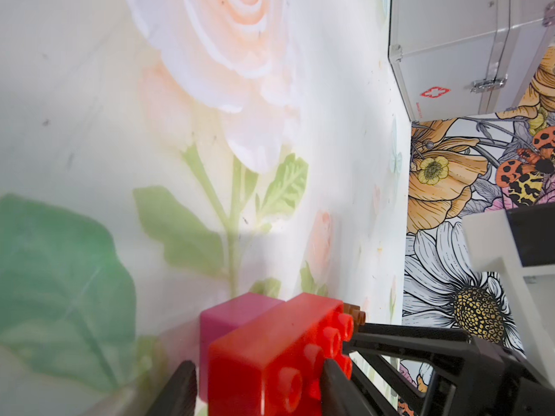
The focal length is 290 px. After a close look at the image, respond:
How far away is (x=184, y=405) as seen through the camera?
0.240 feet

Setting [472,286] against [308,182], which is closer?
[308,182]

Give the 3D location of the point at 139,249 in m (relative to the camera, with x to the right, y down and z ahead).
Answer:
(-0.041, 0.012, 0.081)

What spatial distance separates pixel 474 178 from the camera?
0.619 meters

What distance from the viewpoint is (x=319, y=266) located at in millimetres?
202

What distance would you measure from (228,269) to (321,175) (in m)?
0.109

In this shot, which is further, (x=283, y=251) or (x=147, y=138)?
(x=283, y=251)

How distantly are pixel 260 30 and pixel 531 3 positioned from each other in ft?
1.166

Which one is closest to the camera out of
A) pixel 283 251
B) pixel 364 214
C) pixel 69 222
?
pixel 69 222

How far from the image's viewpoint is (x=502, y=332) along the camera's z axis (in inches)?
22.05

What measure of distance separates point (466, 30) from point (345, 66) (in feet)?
0.692

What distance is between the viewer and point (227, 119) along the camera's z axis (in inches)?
4.52

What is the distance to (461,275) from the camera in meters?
0.604

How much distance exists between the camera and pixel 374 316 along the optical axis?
36.3cm

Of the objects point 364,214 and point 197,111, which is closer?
point 197,111

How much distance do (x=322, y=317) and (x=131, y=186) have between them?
7.8 cm

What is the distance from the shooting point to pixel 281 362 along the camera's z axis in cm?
8.1

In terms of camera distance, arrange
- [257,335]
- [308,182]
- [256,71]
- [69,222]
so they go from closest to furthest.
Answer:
1. [69,222]
2. [257,335]
3. [256,71]
4. [308,182]

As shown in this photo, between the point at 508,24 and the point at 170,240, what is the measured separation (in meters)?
0.420

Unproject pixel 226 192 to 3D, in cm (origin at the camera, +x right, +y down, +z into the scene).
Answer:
(-2.1, -0.6, 11.5)

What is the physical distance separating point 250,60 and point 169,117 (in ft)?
0.182

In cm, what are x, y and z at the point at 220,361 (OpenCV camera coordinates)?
(-1.7, 4.1, 8.0)

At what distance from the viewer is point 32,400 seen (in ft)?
0.193
